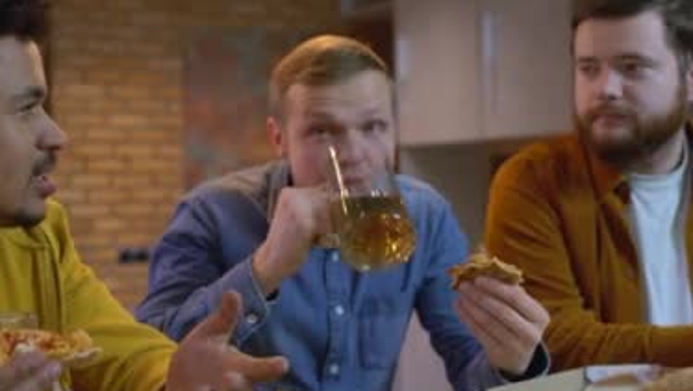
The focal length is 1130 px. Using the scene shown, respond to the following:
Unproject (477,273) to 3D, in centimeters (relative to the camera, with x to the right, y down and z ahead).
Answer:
(19, 11, 162)

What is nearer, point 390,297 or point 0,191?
point 0,191

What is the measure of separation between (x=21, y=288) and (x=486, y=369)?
0.74 m

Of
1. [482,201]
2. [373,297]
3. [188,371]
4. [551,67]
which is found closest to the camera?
[188,371]

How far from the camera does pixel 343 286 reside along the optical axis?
2254mm

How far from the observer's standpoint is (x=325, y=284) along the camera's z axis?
2246 millimetres

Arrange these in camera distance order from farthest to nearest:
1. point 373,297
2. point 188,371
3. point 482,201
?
point 482,201 → point 373,297 → point 188,371

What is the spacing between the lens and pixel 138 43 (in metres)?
5.67

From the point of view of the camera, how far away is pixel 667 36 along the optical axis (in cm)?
231

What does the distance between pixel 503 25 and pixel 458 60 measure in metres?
0.33

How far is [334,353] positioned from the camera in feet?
7.28

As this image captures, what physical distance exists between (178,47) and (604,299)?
387 centimetres

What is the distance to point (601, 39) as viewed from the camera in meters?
2.28

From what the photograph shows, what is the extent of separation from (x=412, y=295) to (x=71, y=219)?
11.1 feet

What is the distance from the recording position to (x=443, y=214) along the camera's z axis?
2.40 meters

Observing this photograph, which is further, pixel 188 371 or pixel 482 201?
pixel 482 201

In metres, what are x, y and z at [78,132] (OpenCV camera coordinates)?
(-1.32, -0.31, 5.49)

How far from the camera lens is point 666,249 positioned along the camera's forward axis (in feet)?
7.63

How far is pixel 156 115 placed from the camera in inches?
224

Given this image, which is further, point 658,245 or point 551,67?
point 551,67

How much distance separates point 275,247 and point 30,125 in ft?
1.57

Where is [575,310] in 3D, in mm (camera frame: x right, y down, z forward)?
(429, 216, 2144)

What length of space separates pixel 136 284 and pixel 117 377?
4.07 meters
